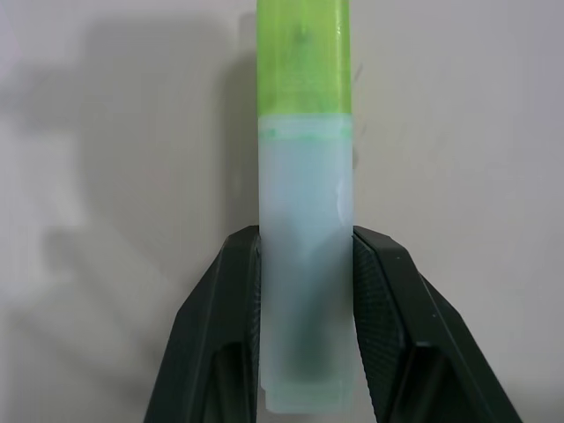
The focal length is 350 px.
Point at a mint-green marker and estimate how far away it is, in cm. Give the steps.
Pixel: (308, 366)
Edge pixels: (260, 206), (352, 205)
Size in pixels = sqrt((352 - 260)**2 + (206 - 205)**2) = 92 px
Physical size ~ 2.3 cm
Distance from the camera = focal length * physical size / size in pixels = 350 * 2.3 / 92 = 8.7 cm
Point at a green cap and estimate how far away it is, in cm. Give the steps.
Pixel: (302, 34)
Edge pixels: (257, 58), (349, 58)
Size in pixels = 349 - 257 = 92 px
Physical size ~ 2.3 cm
Distance from the camera = focal length * physical size / size in pixels = 350 * 2.3 / 92 = 8.7 cm
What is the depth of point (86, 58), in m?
0.109
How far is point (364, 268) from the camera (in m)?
0.078
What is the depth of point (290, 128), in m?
0.084
